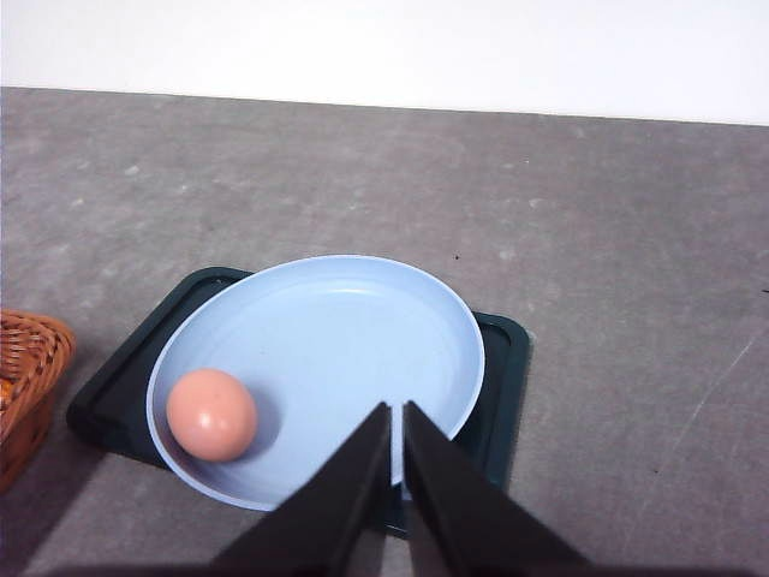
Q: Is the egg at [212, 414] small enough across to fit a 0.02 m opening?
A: No.
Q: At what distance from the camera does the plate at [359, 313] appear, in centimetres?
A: 38.4 cm.
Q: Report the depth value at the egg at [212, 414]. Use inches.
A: 11.4 in.
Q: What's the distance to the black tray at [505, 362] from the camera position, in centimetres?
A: 35.3 cm.
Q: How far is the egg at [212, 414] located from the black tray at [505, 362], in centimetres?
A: 18.1 cm.
